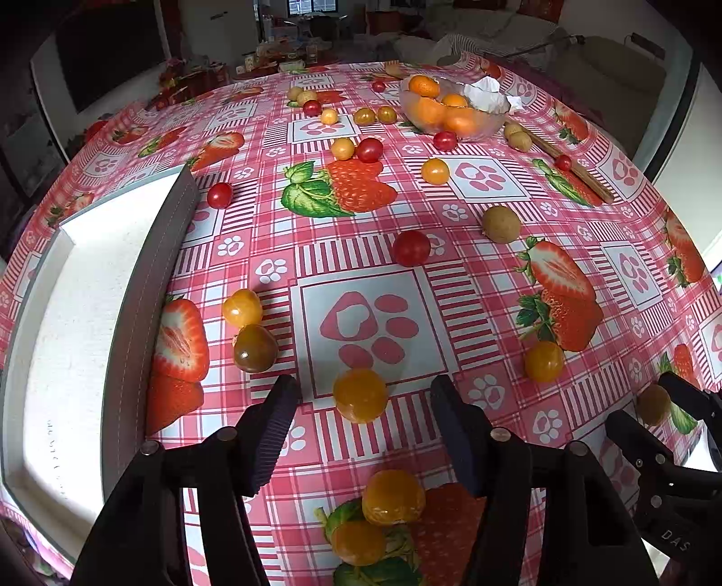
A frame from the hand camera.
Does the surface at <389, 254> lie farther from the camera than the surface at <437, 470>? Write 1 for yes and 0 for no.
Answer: 1
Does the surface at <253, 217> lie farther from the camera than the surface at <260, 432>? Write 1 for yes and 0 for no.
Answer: 1
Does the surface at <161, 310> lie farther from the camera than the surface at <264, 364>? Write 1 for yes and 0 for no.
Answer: 1
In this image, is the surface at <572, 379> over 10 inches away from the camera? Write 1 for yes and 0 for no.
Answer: 0
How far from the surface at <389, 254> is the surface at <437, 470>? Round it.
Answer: 5 inches
